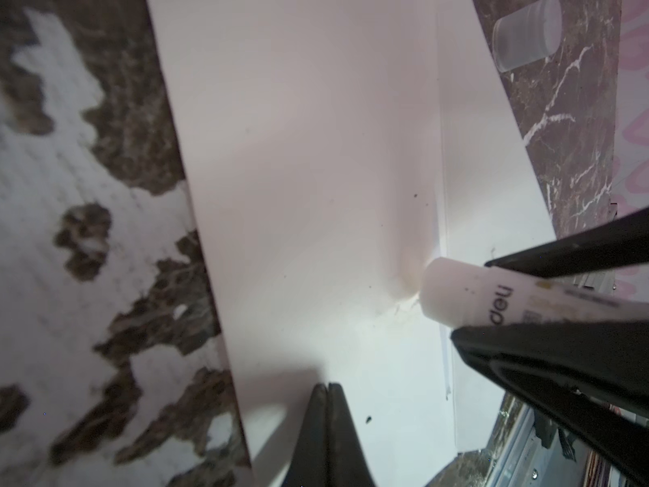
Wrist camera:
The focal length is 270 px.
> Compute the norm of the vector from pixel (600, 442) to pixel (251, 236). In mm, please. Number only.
101
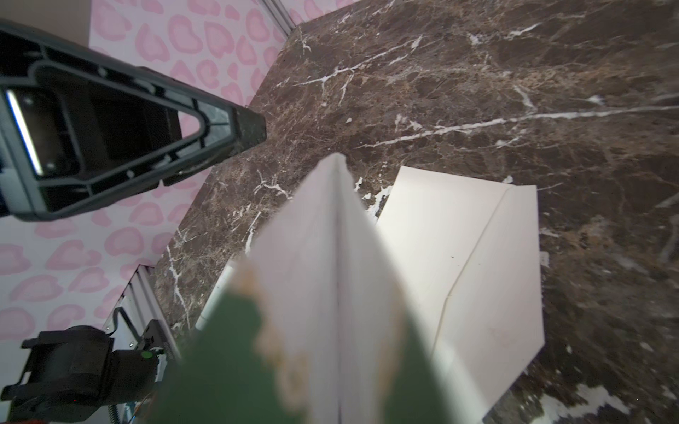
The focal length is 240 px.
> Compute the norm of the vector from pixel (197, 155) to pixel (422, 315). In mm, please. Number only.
200
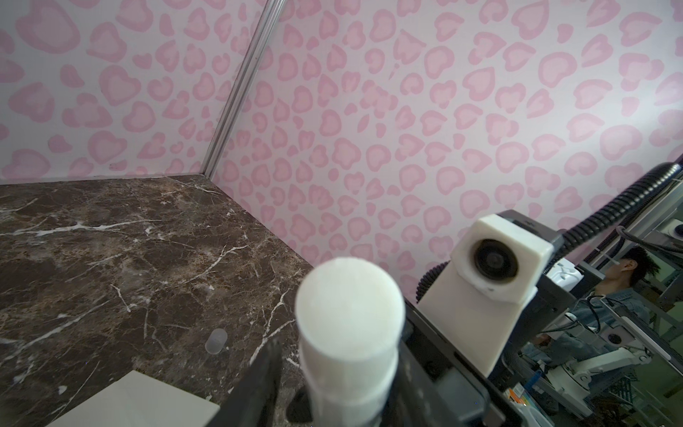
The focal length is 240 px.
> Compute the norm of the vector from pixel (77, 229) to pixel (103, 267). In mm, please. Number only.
90
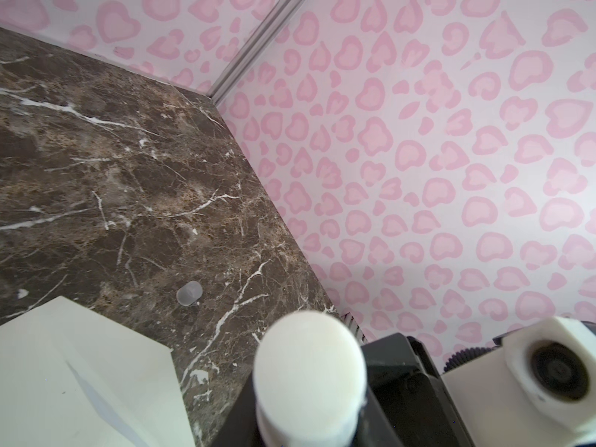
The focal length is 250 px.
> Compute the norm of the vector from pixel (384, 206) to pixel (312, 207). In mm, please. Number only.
200
